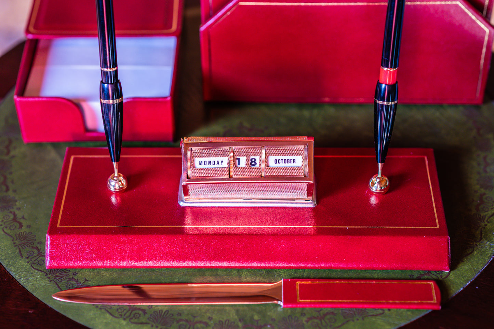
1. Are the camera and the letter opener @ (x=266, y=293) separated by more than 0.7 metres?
no
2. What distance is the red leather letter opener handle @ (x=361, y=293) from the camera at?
0.461 metres from the camera.
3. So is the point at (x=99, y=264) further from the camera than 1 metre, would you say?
no
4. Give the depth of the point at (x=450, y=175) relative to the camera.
I'd estimate 0.542 metres.
